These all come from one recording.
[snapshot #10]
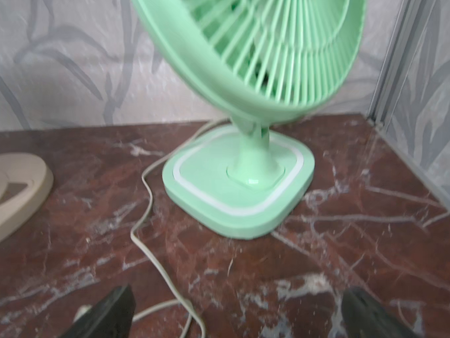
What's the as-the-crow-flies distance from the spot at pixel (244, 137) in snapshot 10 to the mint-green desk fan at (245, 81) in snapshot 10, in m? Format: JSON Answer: {"estimate_m": 0.128}
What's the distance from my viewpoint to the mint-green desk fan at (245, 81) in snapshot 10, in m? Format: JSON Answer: {"estimate_m": 0.138}
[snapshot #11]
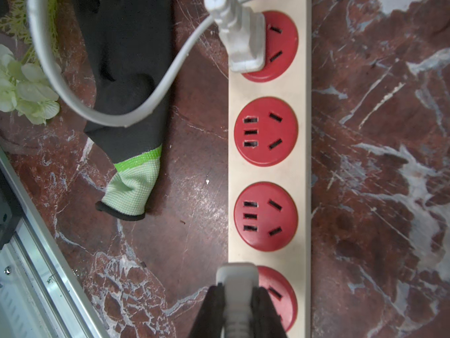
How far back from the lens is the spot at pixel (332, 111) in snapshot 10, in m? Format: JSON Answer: {"estimate_m": 0.482}
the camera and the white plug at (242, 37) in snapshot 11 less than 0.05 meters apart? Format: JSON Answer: {"estimate": false}
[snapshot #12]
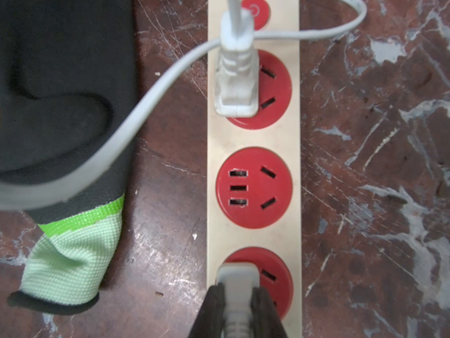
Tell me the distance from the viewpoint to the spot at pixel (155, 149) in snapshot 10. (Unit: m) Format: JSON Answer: {"estimate_m": 0.411}
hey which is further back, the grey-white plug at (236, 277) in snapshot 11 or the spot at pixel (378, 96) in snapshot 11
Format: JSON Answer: {"estimate": "spot at pixel (378, 96) in snapshot 11"}
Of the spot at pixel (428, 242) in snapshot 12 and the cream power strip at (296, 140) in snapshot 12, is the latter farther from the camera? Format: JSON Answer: {"estimate": false}
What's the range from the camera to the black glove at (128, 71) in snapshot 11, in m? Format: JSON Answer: {"estimate_m": 0.199}
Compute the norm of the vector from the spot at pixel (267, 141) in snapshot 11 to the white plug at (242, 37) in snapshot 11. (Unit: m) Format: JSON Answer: {"estimate_m": 0.050}
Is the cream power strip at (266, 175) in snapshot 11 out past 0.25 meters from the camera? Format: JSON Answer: {"estimate": false}
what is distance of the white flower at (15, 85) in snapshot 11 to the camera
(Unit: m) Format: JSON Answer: {"estimate_m": 0.233}
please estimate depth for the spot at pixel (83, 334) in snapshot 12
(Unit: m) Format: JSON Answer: {"estimate_m": 0.143}
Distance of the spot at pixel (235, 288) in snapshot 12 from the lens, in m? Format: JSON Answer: {"estimate_m": 0.089}
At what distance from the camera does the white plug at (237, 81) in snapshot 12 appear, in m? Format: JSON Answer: {"estimate_m": 0.086}
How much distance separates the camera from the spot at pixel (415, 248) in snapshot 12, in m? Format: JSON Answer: {"estimate_m": 0.126}
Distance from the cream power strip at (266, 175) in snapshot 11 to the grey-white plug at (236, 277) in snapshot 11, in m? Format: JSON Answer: {"estimate_m": 0.054}
